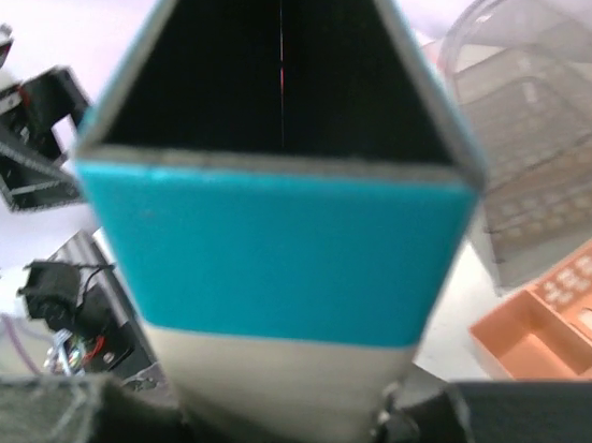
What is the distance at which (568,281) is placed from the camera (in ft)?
1.38

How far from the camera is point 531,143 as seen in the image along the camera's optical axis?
0.36 metres

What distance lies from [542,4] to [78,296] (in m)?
0.68

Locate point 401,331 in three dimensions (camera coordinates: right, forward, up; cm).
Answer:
(1.2, 5.1, -1.2)

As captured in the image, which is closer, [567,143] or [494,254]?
[567,143]

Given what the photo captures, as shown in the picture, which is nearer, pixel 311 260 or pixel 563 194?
pixel 311 260

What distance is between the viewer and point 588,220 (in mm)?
443

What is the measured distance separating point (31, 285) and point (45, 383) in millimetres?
708

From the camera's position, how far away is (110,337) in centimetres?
71.5

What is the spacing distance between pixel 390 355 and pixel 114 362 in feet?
2.34

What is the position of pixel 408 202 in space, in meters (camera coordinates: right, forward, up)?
(0.010, 0.041, 0.002)

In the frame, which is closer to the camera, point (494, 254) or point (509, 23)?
point (509, 23)

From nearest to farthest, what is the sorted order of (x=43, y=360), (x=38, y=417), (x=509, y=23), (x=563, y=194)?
(x=38, y=417)
(x=509, y=23)
(x=563, y=194)
(x=43, y=360)

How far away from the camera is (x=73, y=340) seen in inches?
28.44

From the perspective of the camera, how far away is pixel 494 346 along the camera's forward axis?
0.43 metres

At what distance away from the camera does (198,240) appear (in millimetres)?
45

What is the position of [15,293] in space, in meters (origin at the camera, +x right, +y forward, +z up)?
(-0.388, 0.630, -0.100)

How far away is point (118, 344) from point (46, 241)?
387 millimetres

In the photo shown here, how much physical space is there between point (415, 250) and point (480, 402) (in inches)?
0.59

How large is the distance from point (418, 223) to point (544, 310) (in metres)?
0.40

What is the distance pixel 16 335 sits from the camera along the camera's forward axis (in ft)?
2.72

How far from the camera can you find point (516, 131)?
0.35m

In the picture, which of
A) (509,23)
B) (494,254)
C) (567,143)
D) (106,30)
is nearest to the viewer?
(509,23)
